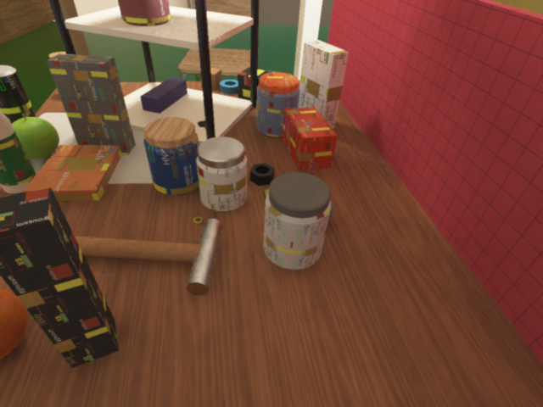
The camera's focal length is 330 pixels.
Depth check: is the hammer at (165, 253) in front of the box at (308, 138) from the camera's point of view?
Yes.
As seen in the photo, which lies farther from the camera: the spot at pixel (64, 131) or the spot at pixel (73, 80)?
The spot at pixel (64, 131).
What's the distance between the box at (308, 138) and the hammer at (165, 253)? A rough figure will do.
Roughly 0.31 m.
